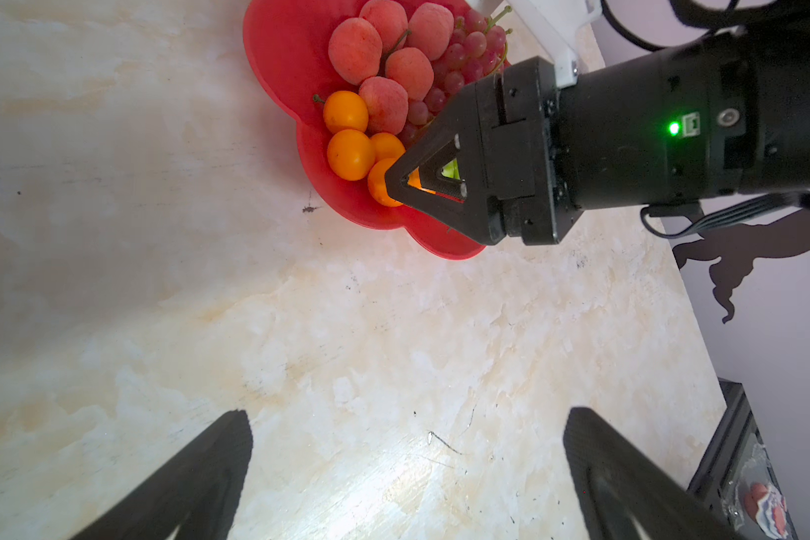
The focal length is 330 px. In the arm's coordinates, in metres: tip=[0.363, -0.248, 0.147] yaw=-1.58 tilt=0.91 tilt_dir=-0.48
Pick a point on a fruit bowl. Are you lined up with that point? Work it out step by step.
Fruit bowl: at (296, 12)
Going straight down, the gripper lands at: (290, 391)
Gap right in the image ≈ -0.028 m
Gap up in the image ≈ 0.228 m
Image right, in the arm's axes = (cos(yaw), sin(yaw)) = (cos(-1.58), sin(-1.58)) = (-0.009, -1.000)
Image up, in the arm's axes = (-sin(yaw), cos(yaw)) = (1.000, -0.009)
Move = gap right × image right + gap up × image up = -0.028 × (-0.009, -1.000) + 0.228 × (1.000, -0.009) = (0.228, 0.026) m
Goal = tip + move = (0.363, -0.248) + (0.228, 0.026) = (0.591, -0.222) m
Distance to move = √(0.228² + 0.026²) = 0.229 m
Lined up (within 0.02 m)? 0.229 ≥ 0.02, so no
